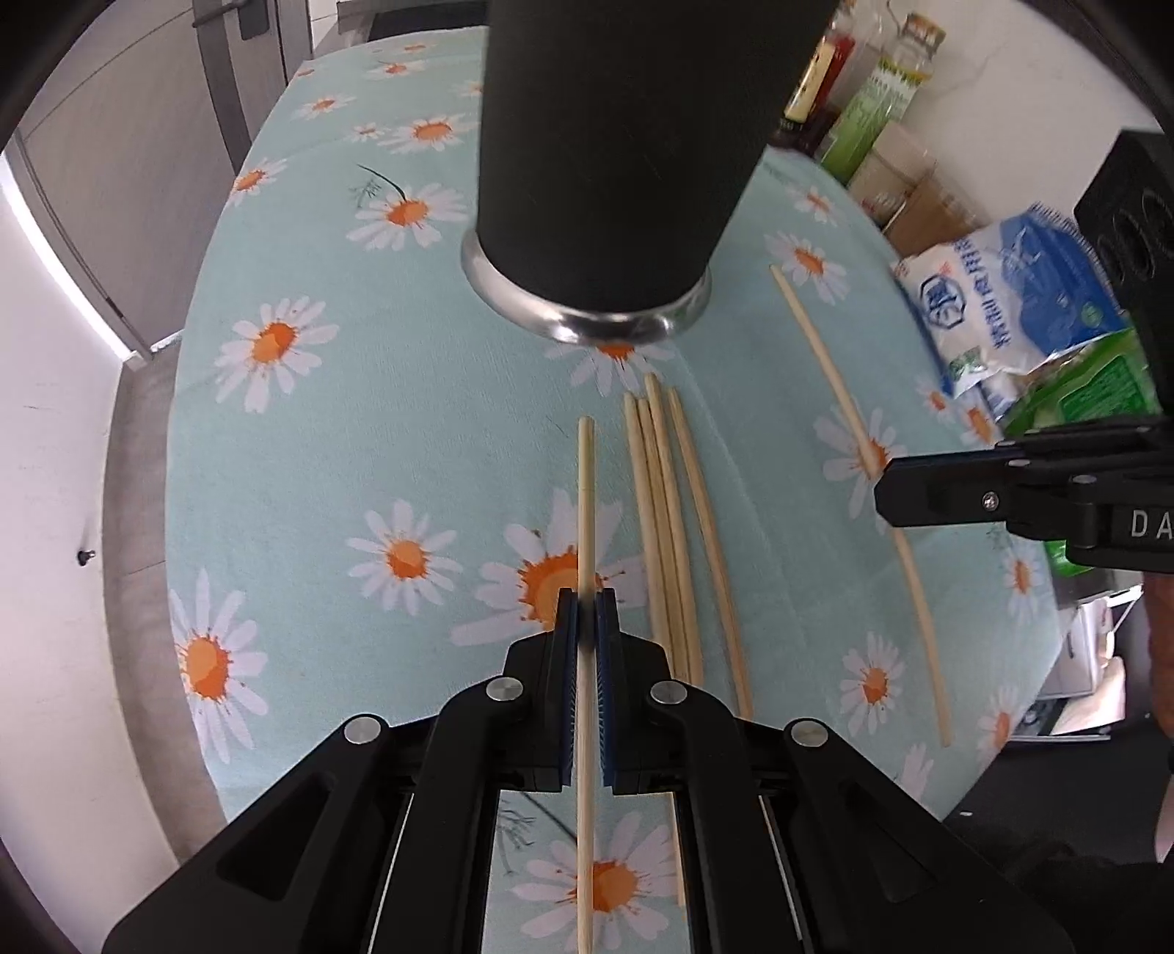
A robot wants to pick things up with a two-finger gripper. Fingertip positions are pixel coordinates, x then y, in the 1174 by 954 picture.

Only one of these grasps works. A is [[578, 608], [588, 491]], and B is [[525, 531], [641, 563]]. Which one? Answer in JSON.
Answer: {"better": "B", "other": "slips"}

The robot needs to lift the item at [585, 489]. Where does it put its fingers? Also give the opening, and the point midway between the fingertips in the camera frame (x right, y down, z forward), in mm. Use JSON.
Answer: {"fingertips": [[503, 553], [662, 540]], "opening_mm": 53, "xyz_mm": [-2, 18, 147]}

